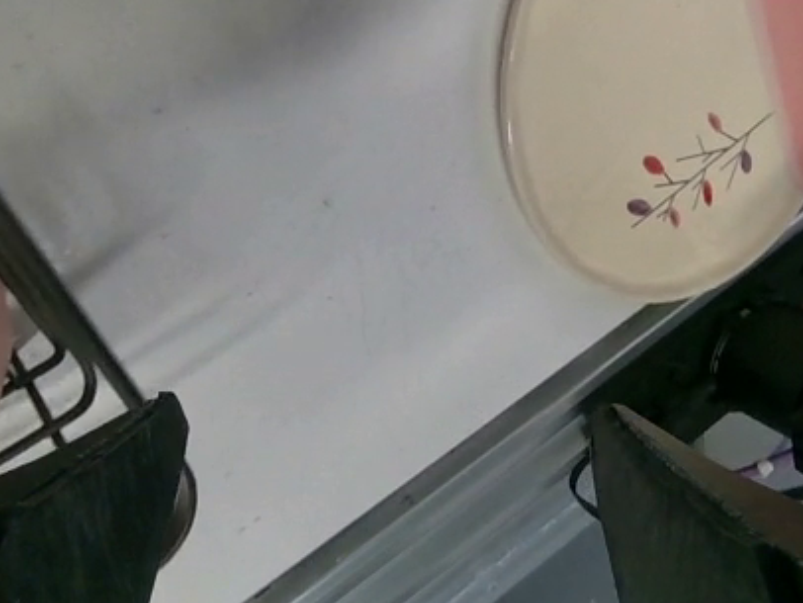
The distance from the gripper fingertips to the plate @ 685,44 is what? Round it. 10 in
